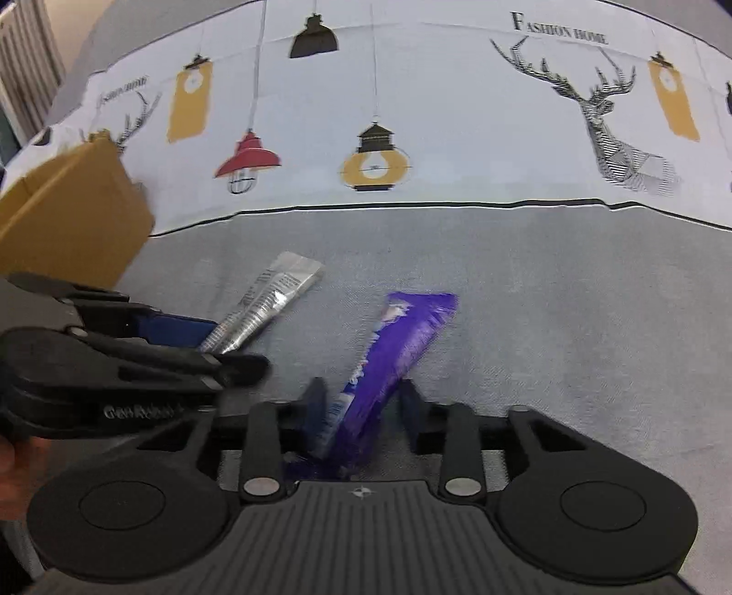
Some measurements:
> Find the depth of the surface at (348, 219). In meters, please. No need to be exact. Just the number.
0.26
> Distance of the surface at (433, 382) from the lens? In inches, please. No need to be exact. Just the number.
6
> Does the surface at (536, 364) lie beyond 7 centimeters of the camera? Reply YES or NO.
YES
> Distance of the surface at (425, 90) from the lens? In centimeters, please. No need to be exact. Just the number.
28
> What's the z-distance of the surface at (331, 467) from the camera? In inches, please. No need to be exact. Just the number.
5
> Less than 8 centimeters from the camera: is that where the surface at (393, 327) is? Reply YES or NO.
NO
